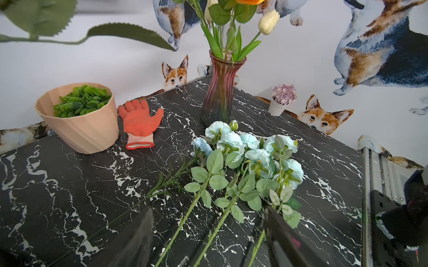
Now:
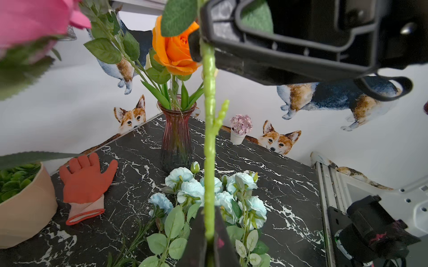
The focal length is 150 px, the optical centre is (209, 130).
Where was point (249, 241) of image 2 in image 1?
[283, 193]
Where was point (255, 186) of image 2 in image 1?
[295, 149]
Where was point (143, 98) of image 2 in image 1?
[186, 58]
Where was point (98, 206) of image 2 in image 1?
[149, 140]
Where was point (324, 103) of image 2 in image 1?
[394, 77]
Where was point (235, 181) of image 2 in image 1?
[275, 141]
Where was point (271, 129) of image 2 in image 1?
[317, 105]
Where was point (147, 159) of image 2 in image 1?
[188, 113]
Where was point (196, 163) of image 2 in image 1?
[235, 121]
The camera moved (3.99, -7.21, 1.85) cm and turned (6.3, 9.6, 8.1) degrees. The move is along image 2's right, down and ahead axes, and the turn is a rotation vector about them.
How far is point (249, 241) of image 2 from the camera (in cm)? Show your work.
Match in image 1: (283, 193)
Lens distortion: small, but non-square pixels can throw off triangulation
Depth by eye ~ 31.2 cm
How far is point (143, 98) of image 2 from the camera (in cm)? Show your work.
Match in image 1: (186, 58)
Lens distortion: small, but non-square pixels can throw off triangulation
Depth by eye ~ 64.6 cm
